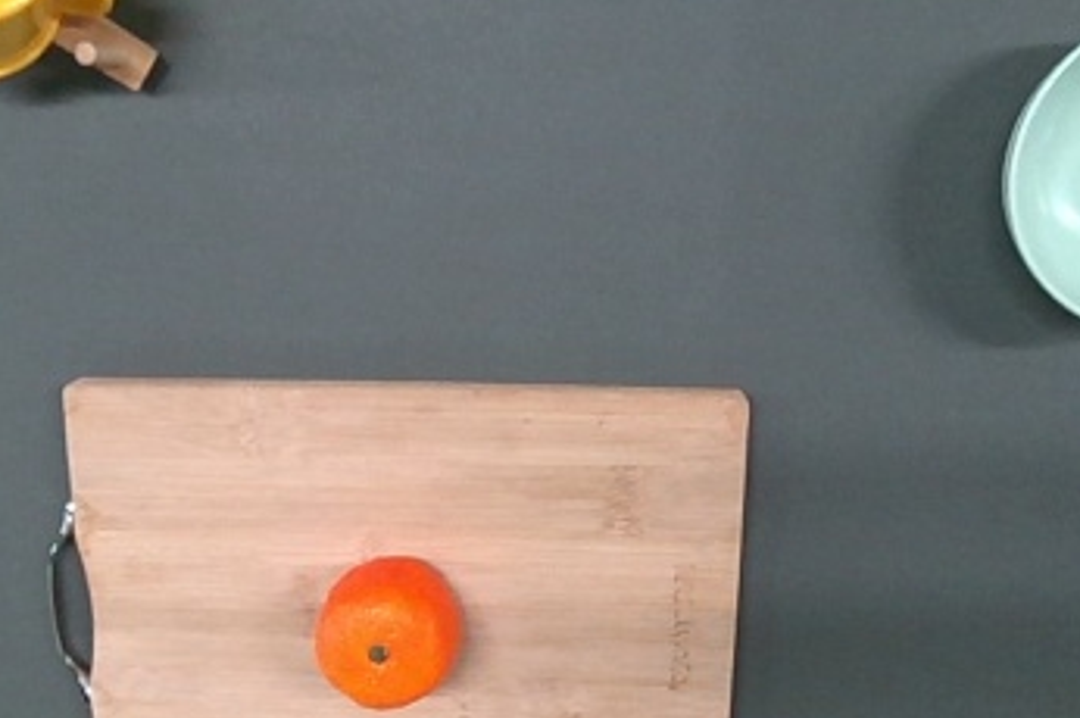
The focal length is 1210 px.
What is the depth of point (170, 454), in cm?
59.2
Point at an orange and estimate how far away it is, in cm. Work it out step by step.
Location: (388, 625)
Edges: (334, 684), (442, 576)
Size in pixels = sqrt((442 - 334)^2 + (684 - 576)^2) = 153 px
Physical size: about 7.2 cm
Distance = focal length * physical size / size in pixels = 1210 * 7.2 / 153 = 56.9 cm
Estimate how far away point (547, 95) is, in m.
0.553
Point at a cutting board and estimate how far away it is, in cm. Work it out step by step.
Location: (575, 510)
Edges: (92, 598), (735, 616)
Size in pixels = sqrt((735 - 92)^2 + (616 - 598)^2) = 643 px
Physical size: about 32.4 cm
Distance = focal length * physical size / size in pixels = 1210 * 32.4 / 643 = 61.0 cm
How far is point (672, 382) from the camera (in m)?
0.584
